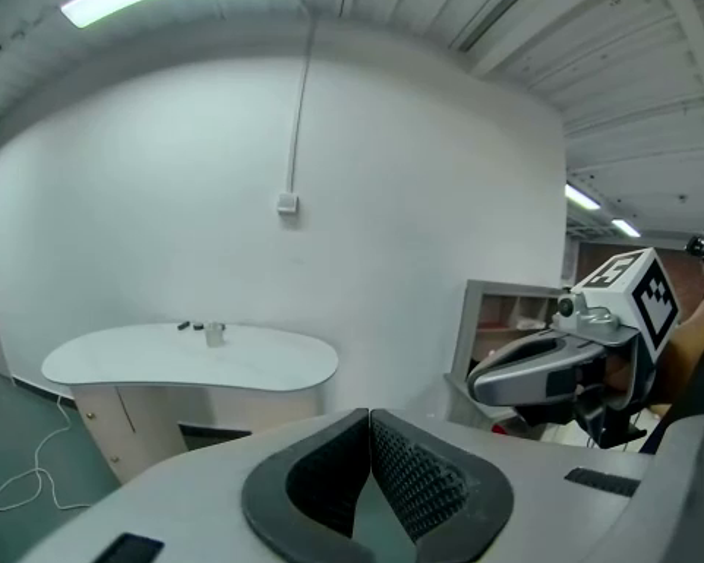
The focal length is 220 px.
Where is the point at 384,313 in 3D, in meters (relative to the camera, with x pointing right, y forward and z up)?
(0.171, 1.150, -0.170)

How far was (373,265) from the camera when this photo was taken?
1110 millimetres

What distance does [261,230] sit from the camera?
1004 millimetres

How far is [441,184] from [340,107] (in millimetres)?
662

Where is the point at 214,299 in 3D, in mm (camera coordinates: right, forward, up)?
(-684, 1003, -77)

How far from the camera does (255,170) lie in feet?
3.163

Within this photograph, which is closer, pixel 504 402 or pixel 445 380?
pixel 504 402

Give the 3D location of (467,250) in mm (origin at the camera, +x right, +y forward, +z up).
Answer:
(666, 1187, 187)

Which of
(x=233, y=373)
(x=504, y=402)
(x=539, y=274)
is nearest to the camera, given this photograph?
(x=504, y=402)

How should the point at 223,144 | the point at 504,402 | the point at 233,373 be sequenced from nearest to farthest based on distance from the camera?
the point at 504,402, the point at 233,373, the point at 223,144

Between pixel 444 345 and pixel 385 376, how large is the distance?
40.5 centimetres

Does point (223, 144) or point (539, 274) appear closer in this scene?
point (223, 144)

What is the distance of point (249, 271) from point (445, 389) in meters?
1.386

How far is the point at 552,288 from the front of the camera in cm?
123.6

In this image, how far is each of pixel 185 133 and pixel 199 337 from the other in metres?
1.011

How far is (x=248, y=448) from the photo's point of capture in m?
0.064

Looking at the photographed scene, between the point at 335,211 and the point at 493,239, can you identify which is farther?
the point at 493,239

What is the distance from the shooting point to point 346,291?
1.103 meters

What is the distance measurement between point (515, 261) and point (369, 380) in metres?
1.225

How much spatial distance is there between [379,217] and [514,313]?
103.1 centimetres

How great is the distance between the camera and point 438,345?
1235 mm

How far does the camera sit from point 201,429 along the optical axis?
108.3 centimetres

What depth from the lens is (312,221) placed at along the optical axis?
103.6cm
